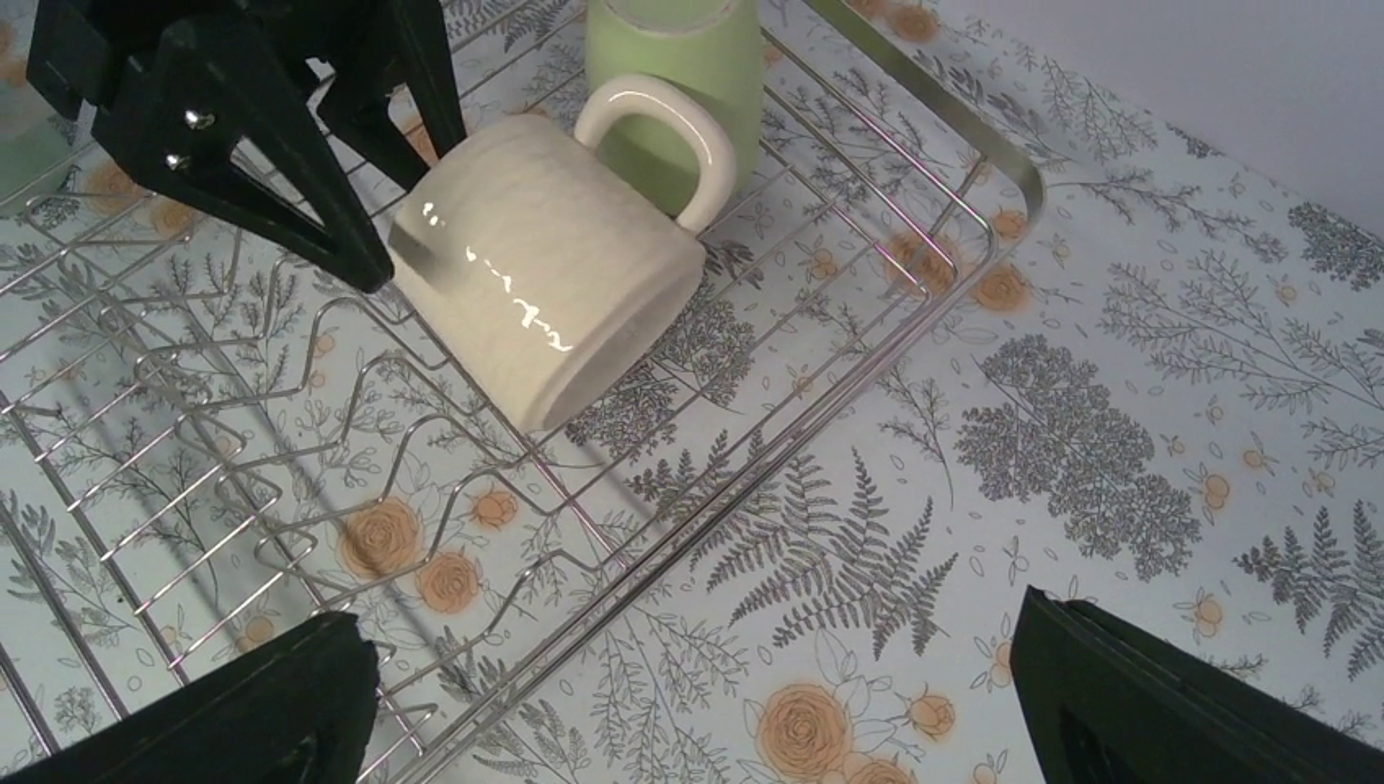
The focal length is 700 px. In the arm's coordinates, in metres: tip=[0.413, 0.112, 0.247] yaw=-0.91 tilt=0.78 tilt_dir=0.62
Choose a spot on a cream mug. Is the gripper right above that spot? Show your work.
Cream mug: pixel (545, 278)
Going straight down, the gripper lands at: (697, 646)
Gap right in the picture ≈ -0.052 m
Gap up in the picture ≈ 0.116 m
Picture right, in the arm's axes = (cos(yaw), sin(yaw)) = (cos(-0.91), sin(-0.91)) = (0.614, -0.790)
Picture up, in the arm's axes = (-sin(yaw), cos(yaw)) = (0.790, 0.614)
Move = gap right × picture right + gap up × picture up = -0.052 × (0.614, -0.790) + 0.116 × (0.790, 0.614) = (0.060, 0.112) m
New position = tip + move = (0.413, 0.112) + (0.060, 0.112) = (0.473, 0.224) m
Distance to move = √(0.060² + 0.112²) = 0.127 m
Lined up (within 0.02 m)? 0.127 ≥ 0.02, so no
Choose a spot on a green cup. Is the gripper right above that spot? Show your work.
Green cup: pixel (669, 40)
Going straight down, the gripper lands at: (697, 646)
Gap right in the picture ≈ -0.011 m
Gap up in the picture ≈ 0.211 m
Picture right, in the arm's axes = (cos(yaw), sin(yaw)) = (cos(-0.91), sin(-0.91)) = (0.614, -0.790)
Picture up, in the arm's axes = (-sin(yaw), cos(yaw)) = (0.790, 0.614)
Move = gap right × picture right + gap up × picture up = -0.011 × (0.614, -0.790) + 0.211 × (0.790, 0.614) = (0.160, 0.138) m
New position = tip + move = (0.413, 0.112) + (0.160, 0.138) = (0.573, 0.250) m
Distance to move = √(0.160² + 0.138²) = 0.211 m
Lined up (within 0.02 m)? 0.211 ≥ 0.02, so no
